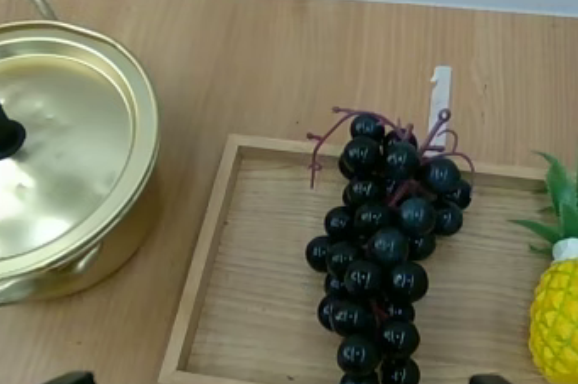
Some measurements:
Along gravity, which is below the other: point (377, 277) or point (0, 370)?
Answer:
Point (0, 370).
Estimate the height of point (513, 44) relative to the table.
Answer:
0.0 centimeters.
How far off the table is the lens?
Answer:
36.2 centimeters.
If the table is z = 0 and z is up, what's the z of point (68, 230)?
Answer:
7.2 centimeters.
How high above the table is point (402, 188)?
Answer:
4.2 centimeters.
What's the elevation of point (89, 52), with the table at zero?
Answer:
7.3 centimeters.
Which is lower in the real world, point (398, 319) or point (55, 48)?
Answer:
Point (398, 319).
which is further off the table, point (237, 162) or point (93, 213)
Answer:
Point (93, 213).
